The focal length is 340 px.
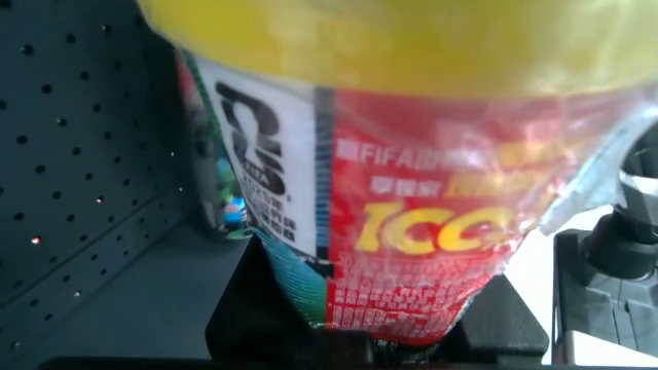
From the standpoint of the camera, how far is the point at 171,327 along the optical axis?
0.962 feet

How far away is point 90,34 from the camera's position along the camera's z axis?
215mm

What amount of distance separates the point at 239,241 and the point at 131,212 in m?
0.113

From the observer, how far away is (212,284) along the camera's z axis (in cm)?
33.0

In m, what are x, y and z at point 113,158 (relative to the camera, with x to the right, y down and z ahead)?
(-0.164, -0.021, 0.262)

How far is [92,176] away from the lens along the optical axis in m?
0.253

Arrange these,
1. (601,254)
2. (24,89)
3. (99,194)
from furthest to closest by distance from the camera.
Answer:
(601,254) → (99,194) → (24,89)

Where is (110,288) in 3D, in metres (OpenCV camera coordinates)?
(-0.197, 0.093, 0.309)

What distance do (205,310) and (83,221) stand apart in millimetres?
124

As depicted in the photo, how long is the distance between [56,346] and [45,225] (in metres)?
0.109

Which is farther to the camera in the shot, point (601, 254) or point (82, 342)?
point (601, 254)

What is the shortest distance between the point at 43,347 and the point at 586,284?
65.8 cm

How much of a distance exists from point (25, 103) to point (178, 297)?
0.636 ft

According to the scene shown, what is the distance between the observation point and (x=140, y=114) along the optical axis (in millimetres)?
272

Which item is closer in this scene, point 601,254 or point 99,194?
point 99,194

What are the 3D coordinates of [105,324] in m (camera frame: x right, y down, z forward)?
(-0.187, 0.116, 0.286)

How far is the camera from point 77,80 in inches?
8.56

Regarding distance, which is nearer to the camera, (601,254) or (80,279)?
(80,279)

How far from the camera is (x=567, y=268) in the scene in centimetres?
53.3

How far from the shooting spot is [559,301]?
1.639 ft

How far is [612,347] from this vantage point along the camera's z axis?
1.445 feet

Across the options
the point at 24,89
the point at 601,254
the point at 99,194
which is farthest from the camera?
the point at 601,254

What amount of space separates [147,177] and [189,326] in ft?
0.446
